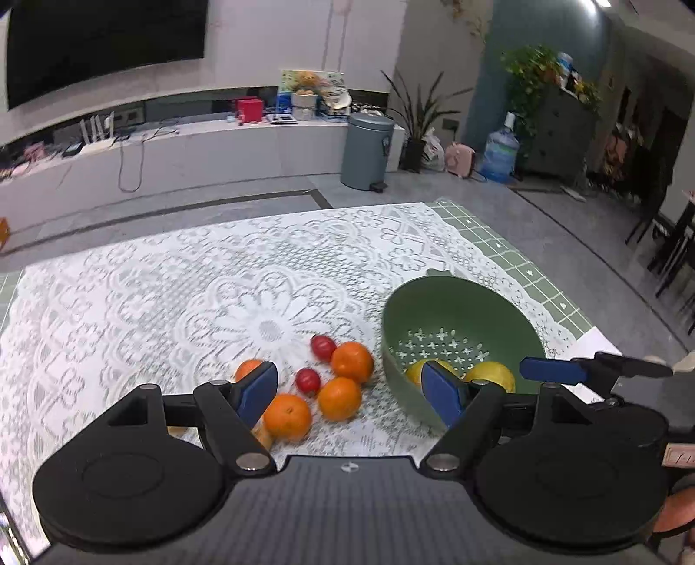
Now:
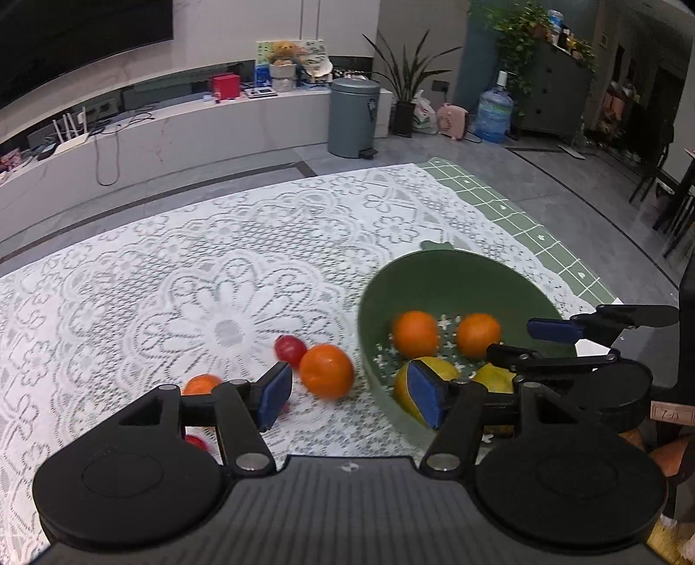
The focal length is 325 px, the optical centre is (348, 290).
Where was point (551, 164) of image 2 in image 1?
[552, 205]
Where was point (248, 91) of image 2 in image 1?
[269, 117]
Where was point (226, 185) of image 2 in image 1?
[245, 206]
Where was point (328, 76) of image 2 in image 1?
[346, 109]
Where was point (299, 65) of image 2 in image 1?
[320, 96]
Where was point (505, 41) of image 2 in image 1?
[515, 83]
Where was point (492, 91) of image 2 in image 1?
[499, 132]
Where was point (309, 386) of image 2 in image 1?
[338, 372]
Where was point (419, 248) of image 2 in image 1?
[425, 274]
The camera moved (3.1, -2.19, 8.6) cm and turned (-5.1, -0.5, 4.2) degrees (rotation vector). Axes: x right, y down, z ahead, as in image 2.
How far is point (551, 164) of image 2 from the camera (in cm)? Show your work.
In image 1: (552, 205)
Lens distortion: too large to triangulate
Depth ≈ 206.8 cm
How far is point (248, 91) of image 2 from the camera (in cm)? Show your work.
In image 1: (269, 117)
Lens distortion: too large to triangulate
Depth ≈ 145.4 cm
